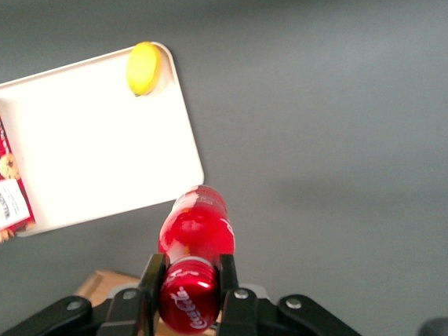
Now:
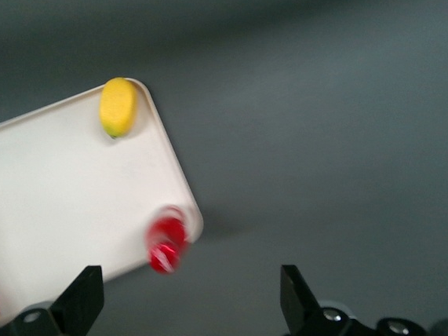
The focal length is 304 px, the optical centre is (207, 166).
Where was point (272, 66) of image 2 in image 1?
[292, 44]
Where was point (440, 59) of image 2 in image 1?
out of view
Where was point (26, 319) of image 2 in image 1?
on the gripper
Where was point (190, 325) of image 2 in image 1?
hidden
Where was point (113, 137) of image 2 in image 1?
[136, 95]
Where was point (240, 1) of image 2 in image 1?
out of view
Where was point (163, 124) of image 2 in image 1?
[182, 88]
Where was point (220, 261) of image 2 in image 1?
hidden
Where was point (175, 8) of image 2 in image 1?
out of view
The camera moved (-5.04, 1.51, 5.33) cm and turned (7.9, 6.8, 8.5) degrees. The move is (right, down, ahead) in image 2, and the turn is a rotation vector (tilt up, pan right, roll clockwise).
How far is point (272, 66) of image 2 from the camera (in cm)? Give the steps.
Same point in image 1: (292, 44)
Lens distortion: small
Without the rotation = (292, 44) rotated by (-7.9, -6.8, -8.5) degrees = (237, 85)
Disparity in x = 237 − 272 = -35 px
Pixels from centre = 237 − 207 = 30 px
Depth = (focal length × move right − pixels from centre × move ahead) ÷ disparity = (304 × (-5.04) − 30 × 5.33) ÷ (-35) = (-1532.16 − 159.9) ÷ (-35) = -1692.06 ÷ (-35) = 48.3 cm
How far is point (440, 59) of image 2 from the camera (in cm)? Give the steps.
Same point in image 1: out of view, so can't triangulate
Depth ≈ 50.9 cm
